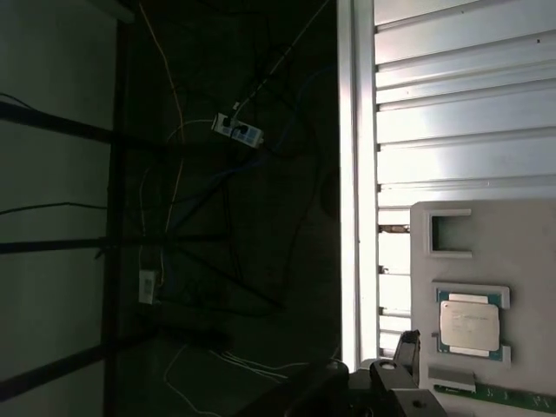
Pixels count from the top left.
Query: Of the spot at (257, 253) and the spot at (148, 73), which is a longer way from the camera?
Result: Of the spot at (257, 253) and the spot at (148, 73), the camera is farther from the spot at (148, 73).
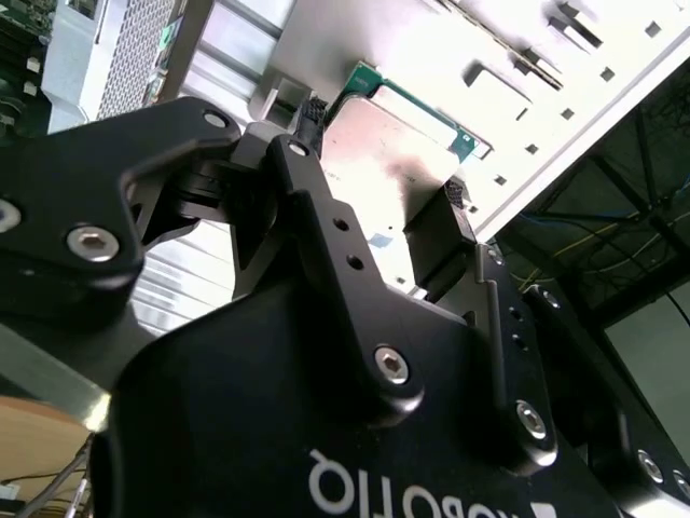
Query: Of the spot at (79, 268) and the spot at (59, 83), which is a longer way from the camera?
Result: Of the spot at (79, 268) and the spot at (59, 83), the camera is farther from the spot at (59, 83).
